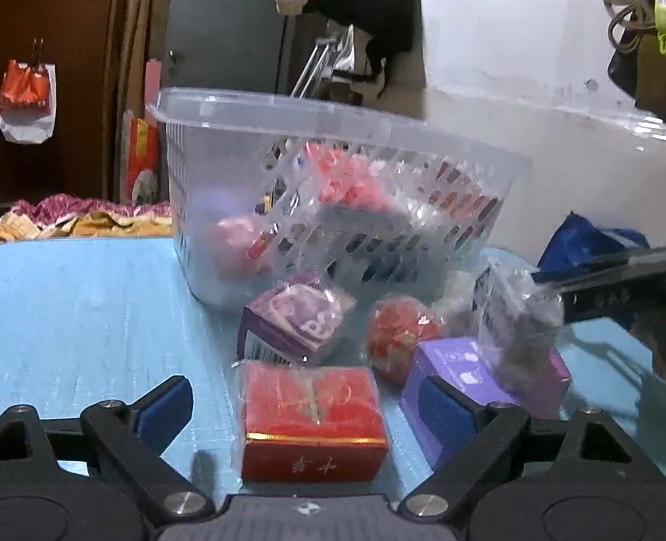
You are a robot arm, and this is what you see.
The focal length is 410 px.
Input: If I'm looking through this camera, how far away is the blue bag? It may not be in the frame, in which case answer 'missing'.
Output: That's 69.4 centimeters.
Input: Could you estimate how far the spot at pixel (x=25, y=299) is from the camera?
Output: It's roughly 21.8 centimeters from the lens.
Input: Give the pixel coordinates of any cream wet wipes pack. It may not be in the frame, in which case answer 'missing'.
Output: missing
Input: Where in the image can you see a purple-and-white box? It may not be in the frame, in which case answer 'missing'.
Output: (x=294, y=322)
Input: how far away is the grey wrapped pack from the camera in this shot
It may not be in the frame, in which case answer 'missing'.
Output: The grey wrapped pack sits about 15.3 centimeters away.
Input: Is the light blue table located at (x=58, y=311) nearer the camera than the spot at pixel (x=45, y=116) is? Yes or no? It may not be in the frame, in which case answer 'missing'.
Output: Yes.
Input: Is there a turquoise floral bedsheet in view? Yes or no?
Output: No.
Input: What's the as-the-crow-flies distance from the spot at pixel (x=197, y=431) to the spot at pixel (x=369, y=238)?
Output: That's roughly 16.5 centimeters.
